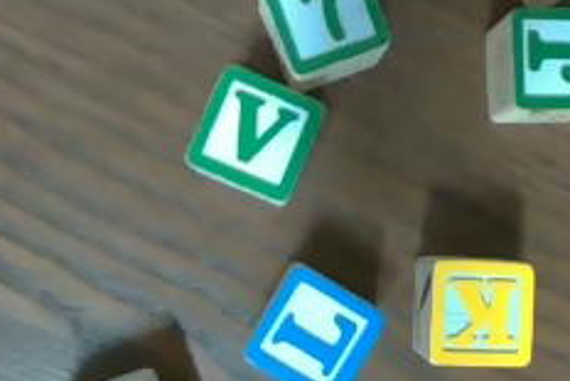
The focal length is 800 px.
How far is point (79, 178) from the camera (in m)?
0.241
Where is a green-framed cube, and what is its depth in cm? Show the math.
Position in the image: (325, 20)
Opposite edges: (271, 37), (376, 0)
Span in pixels = sqrt((376 - 271)**2 + (37 - 0)**2) = 111 px
Physical span ~ 3.1 cm
Distance = focal length * physical span / span in pixels = 800 * 3.1 / 111 = 22.3 cm
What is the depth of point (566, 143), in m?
0.265
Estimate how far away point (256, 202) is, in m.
0.249
